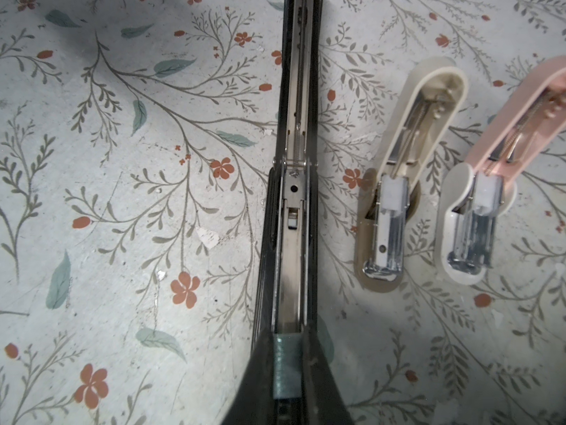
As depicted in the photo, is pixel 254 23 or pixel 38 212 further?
pixel 254 23

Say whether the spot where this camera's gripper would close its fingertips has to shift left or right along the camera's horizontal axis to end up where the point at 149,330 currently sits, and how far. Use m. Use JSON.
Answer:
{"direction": "left", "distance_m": 0.076}

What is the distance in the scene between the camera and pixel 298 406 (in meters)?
0.10

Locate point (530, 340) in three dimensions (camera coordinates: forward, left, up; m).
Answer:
(0.135, -0.142, -0.068)

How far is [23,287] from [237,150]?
0.15 m

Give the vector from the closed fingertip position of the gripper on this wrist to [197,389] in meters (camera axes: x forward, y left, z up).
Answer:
(0.035, 0.047, -0.040)

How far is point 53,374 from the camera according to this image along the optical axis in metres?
0.13

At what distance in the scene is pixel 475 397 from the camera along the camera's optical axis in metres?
0.13

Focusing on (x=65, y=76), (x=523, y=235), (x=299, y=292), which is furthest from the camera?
(x=65, y=76)

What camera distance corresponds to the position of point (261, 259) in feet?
0.47

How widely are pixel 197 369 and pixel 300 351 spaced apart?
0.08 meters

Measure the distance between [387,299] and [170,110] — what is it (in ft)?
0.61

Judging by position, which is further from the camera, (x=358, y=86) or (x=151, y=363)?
(x=358, y=86)

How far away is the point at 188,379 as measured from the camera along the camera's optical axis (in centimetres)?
13.2

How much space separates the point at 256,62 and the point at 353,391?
0.21 m

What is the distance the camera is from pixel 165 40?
18.5cm

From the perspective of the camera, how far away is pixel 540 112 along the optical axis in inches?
4.34

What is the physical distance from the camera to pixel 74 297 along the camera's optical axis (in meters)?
0.14

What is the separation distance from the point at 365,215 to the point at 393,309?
0.05m

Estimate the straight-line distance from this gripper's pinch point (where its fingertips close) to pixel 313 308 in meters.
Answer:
0.03

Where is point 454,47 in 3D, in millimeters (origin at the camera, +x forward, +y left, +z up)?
(184, -137, 123)

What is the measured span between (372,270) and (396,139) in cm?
6.6

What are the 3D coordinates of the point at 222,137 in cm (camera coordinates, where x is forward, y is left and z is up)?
(16.6, 4.2, 4.9)

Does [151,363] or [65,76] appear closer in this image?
[151,363]

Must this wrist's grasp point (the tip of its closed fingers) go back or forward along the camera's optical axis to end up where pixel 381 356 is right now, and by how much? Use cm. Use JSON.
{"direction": "forward", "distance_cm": 3.8}

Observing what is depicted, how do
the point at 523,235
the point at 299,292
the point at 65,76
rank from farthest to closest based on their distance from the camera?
the point at 65,76, the point at 523,235, the point at 299,292

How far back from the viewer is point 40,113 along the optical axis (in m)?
0.17
